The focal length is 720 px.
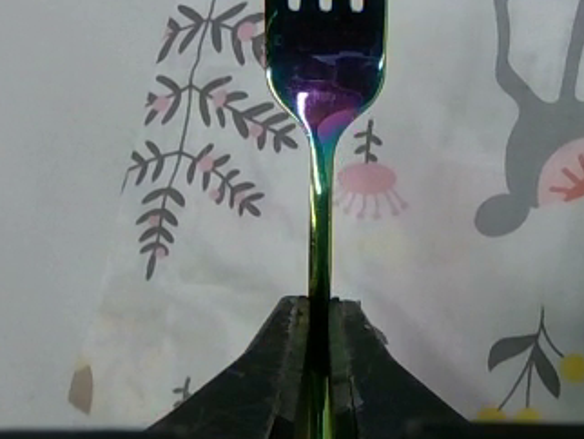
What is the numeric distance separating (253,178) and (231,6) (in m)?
0.062

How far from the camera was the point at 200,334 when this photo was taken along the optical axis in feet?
0.752

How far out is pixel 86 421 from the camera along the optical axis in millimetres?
243

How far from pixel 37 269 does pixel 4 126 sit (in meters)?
0.060

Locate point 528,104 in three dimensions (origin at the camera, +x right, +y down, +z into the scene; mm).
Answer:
(65, -32, 195)

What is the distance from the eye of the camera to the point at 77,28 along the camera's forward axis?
27.1cm

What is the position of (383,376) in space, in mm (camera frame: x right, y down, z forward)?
(13, 22, 98)

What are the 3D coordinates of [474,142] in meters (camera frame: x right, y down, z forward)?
(0.051, -0.022, 0.200)

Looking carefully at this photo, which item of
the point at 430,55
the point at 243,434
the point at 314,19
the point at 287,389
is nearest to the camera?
the point at 243,434

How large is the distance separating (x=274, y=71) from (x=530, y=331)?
100 mm

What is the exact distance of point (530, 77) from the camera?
195mm

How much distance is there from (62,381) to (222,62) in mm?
123

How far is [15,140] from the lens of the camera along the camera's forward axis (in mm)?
276

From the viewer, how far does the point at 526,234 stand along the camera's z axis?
190 millimetres

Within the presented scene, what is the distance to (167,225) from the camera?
240mm

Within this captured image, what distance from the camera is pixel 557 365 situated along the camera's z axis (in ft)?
0.598

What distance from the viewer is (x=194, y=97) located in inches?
9.60

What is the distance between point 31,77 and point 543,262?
201 mm

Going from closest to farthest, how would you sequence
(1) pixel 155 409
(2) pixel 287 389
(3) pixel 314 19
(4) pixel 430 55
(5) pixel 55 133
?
1. (2) pixel 287 389
2. (3) pixel 314 19
3. (4) pixel 430 55
4. (1) pixel 155 409
5. (5) pixel 55 133

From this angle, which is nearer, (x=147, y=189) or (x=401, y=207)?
(x=401, y=207)

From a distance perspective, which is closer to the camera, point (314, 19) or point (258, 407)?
point (258, 407)

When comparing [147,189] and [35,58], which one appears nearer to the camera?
[147,189]

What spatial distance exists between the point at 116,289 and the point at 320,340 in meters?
0.129
